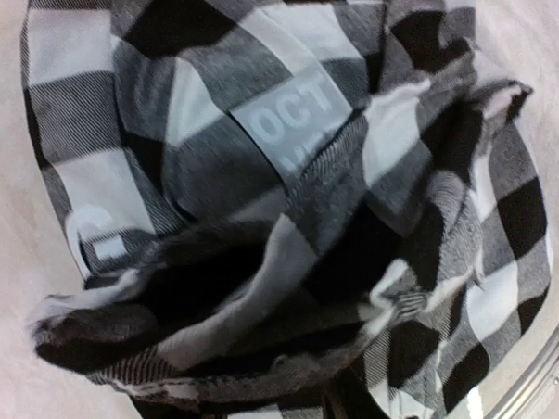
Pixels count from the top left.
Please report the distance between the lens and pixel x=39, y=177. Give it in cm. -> I'd estimate 11.7 cm.
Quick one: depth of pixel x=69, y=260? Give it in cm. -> Around 12.4 cm.
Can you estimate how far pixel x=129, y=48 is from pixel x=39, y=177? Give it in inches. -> approx 2.8 in
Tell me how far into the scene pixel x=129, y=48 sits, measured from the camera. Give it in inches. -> 4.4 in.
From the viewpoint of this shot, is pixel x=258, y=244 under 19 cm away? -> yes
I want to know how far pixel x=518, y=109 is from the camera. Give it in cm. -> Maybe 15.4 cm.
